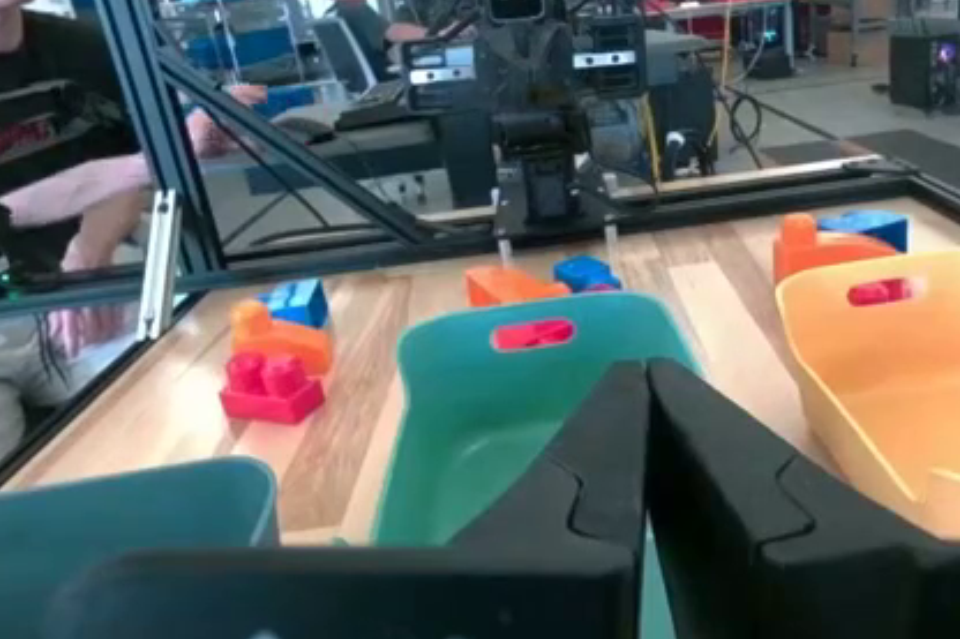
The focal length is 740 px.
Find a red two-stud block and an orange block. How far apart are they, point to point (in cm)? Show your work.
Red two-stud block: at (273, 395), depth: about 48.9 cm
Orange block: at (264, 333), depth: about 53.8 cm
Difference across the image: about 4.5 cm
Depth difference = 53.8 - 48.9 = 4.9 cm
Straight-line distance = sqrt(difference across the image^2 + depth difference^2) = sqrt(4.5^2 + 4.9^2) = 6.7 cm
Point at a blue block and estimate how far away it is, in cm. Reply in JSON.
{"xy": [878, 224], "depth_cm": 61.0}
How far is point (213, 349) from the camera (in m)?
0.620
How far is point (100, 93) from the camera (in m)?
0.903
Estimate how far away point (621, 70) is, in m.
0.586
